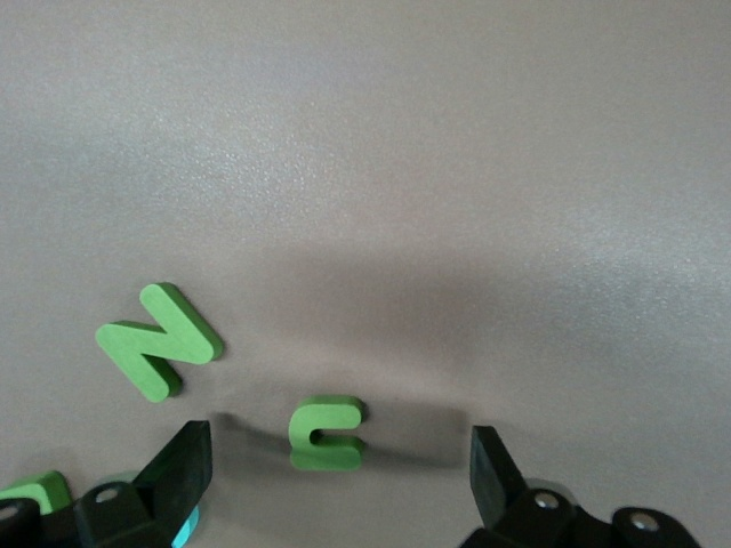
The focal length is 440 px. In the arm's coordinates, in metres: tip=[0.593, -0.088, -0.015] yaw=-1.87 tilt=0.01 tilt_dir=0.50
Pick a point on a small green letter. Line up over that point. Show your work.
Small green letter: at (302, 432)
Spot straight below the gripper: (341, 446)
Offset right in the picture ≈ -0.011 m
Offset up in the picture ≈ 0.013 m
Picture right, in the arm's axes = (cos(yaw), sin(yaw)) = (cos(-1.87), sin(-1.87)) = (-0.295, -0.956)
Picture up, in the arm's axes = (-sin(yaw), cos(yaw)) = (0.956, -0.295)
Move = offset right × picture right + offset up × picture up = -0.011 × (-0.295, -0.956) + 0.013 × (0.956, -0.295) = (0.016, 0.007) m
Target = tip + move = (0.593, -0.088) + (0.016, 0.007) = (0.609, -0.081) m
Distance to move = √(0.016² + 0.007²) = 0.017 m
Lined up to begin with (within 0.02 m)? 0.017 < 0.02, so yes
